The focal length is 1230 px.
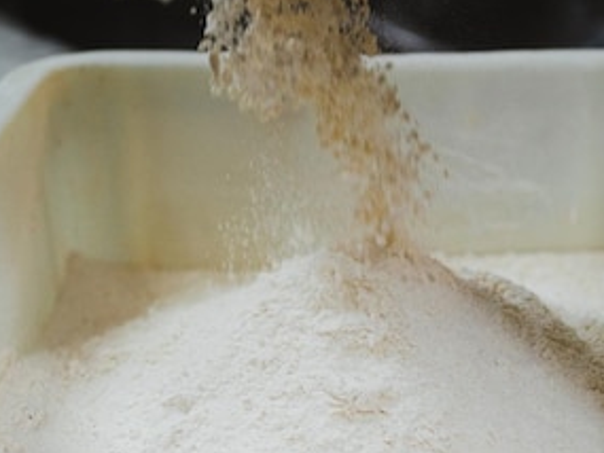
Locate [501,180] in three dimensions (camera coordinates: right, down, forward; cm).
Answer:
(17, -4, 105)

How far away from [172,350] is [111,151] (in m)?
0.25

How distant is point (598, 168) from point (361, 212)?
230 mm

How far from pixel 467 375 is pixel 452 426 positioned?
6 cm

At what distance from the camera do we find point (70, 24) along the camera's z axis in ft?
8.26

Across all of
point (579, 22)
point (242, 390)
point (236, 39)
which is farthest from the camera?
point (579, 22)

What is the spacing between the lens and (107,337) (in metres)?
0.91

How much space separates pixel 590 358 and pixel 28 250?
0.41m

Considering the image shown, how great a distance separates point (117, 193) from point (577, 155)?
1.27 ft

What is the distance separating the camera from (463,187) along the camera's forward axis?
1050mm

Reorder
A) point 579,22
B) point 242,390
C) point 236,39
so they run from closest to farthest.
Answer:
point 242,390, point 236,39, point 579,22

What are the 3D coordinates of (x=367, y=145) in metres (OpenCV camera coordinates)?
(0.05, -0.06, 0.92)

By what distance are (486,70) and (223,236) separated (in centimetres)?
26

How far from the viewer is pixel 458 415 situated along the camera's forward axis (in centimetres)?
72

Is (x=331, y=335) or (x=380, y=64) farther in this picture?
(x=380, y=64)

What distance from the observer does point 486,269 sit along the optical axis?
1026mm

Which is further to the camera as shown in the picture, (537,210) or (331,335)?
(537,210)

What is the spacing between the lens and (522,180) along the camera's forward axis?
1.05m

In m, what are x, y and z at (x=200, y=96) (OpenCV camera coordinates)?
(-0.08, -0.11, 1.02)

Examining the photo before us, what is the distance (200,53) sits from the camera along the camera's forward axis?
999mm

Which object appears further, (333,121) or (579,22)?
(579,22)

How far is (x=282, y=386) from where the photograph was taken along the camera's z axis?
741mm

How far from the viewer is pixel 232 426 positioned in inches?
28.5
